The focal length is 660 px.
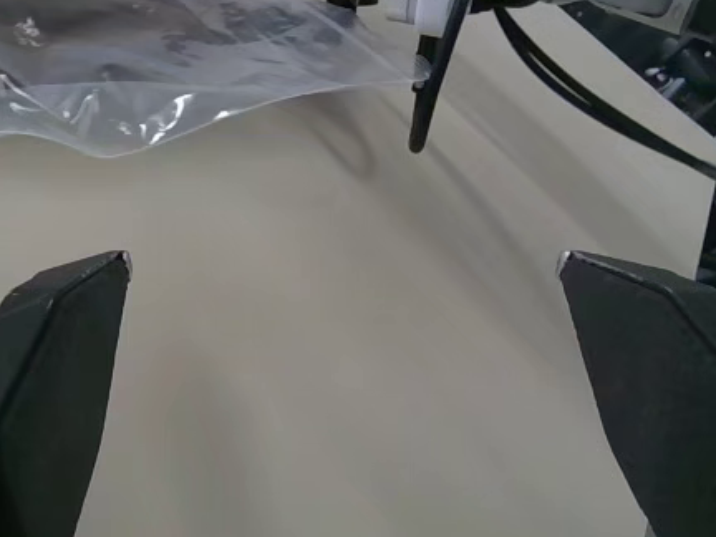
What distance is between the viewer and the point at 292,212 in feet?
0.763

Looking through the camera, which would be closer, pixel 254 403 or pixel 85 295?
pixel 85 295

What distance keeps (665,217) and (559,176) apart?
0.354 feet

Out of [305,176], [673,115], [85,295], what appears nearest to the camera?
[85,295]

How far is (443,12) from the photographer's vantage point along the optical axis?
26.2 cm

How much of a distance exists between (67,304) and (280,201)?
0.532 ft

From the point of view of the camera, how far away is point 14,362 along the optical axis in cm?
6.2

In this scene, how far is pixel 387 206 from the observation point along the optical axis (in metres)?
0.272

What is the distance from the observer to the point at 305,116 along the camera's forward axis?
0.273 m

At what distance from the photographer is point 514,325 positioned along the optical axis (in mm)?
276

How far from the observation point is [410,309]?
24.2 cm

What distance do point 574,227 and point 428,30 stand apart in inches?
5.95

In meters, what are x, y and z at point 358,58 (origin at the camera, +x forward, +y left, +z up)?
(0.314, 0.000, 0.102)

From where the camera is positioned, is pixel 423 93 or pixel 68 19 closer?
pixel 68 19

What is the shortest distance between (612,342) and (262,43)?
0.225 meters

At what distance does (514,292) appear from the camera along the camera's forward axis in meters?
0.292

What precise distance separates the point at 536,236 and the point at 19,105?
0.809 feet

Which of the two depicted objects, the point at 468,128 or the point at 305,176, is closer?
the point at 305,176

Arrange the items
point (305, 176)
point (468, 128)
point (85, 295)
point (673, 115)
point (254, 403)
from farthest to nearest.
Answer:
point (673, 115)
point (468, 128)
point (305, 176)
point (254, 403)
point (85, 295)

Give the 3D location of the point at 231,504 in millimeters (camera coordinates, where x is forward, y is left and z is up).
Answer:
(152, 30, -55)

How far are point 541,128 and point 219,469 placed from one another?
0.337m

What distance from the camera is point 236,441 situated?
16.3 cm

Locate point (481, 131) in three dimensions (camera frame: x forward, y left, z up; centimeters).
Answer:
(37.0, -6.8, 7.6)
